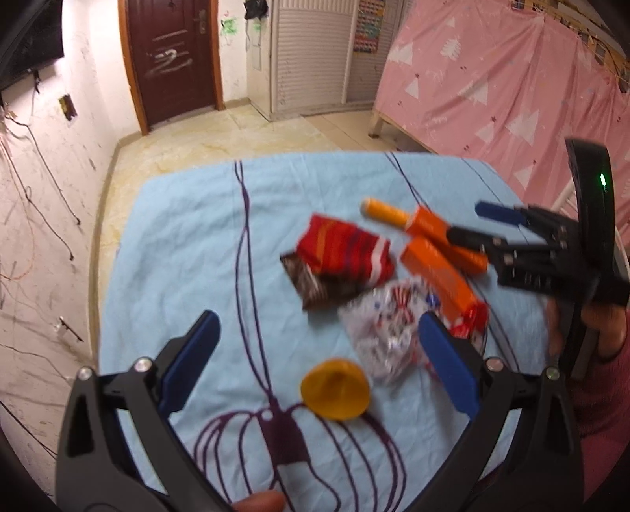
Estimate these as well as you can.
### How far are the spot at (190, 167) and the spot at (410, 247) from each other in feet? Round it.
6 feet

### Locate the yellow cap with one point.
(335, 389)

